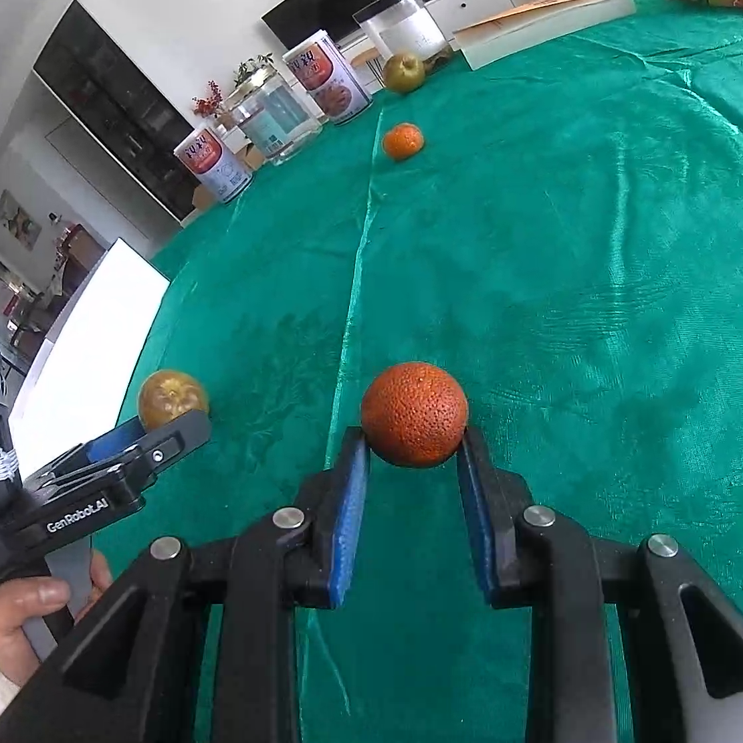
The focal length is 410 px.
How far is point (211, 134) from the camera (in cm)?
49.0
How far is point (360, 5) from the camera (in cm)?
207.3
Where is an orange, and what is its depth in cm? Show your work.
Position in the image: (413, 409)
Opposite edges: (361, 414), (467, 414)
Span in the image = 467 - 361 = 106 px
Physical span ≈ 3.0 cm
Depth = focal length * physical span / span in the image = 410 * 3.0 / 106 = 11.6 cm
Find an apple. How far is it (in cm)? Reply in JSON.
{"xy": [402, 74], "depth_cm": 39.2}
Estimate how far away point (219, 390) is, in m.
0.251
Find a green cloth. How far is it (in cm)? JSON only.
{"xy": [663, 234], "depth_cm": 14.2}
